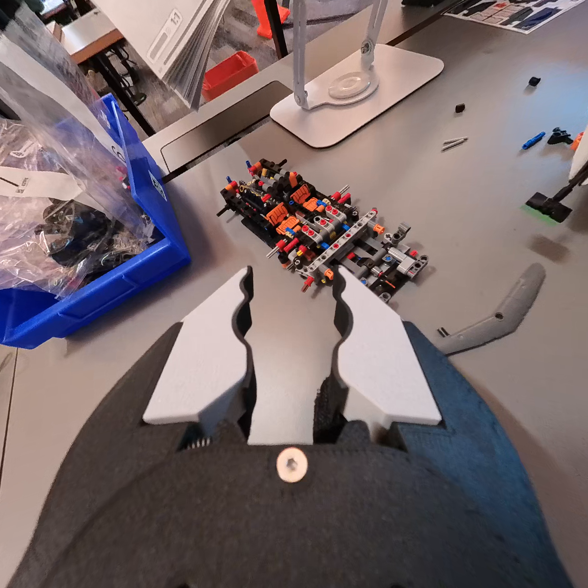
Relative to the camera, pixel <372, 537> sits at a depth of 4.0 cm.
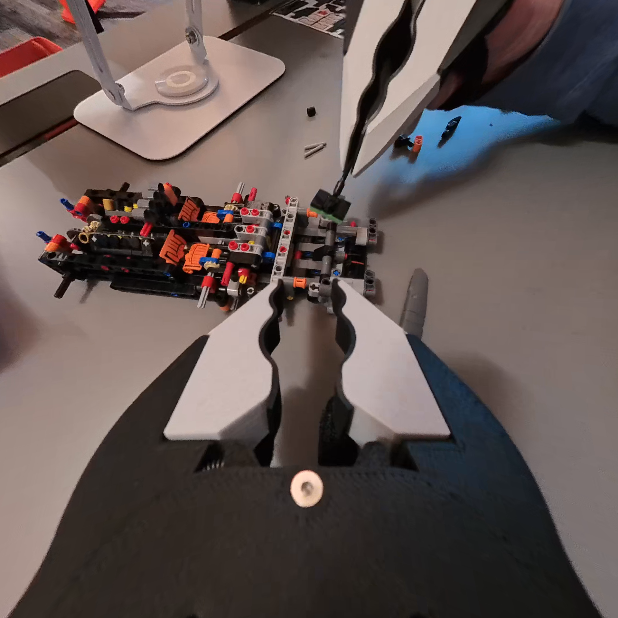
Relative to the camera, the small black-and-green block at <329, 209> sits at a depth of 16.9 cm.
